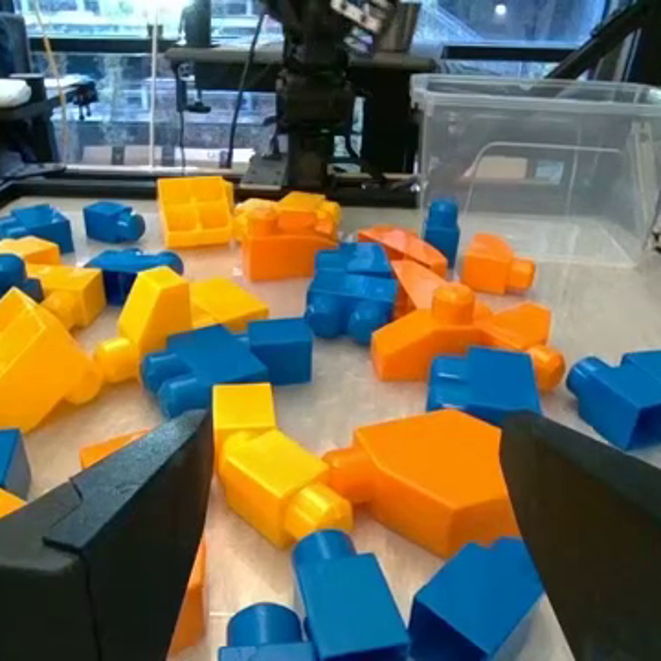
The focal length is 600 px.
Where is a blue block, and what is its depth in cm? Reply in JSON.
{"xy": [355, 627], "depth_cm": 20.2}
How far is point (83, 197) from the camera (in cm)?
75.2
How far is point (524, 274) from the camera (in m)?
0.51
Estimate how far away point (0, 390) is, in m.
0.31
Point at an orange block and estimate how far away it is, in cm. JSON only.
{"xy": [428, 483], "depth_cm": 26.4}
